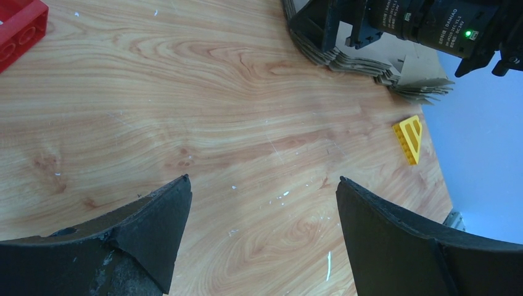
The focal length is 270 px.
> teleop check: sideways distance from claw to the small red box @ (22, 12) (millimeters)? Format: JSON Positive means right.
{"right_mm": -133}
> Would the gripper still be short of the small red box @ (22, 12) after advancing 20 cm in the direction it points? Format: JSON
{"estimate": false}
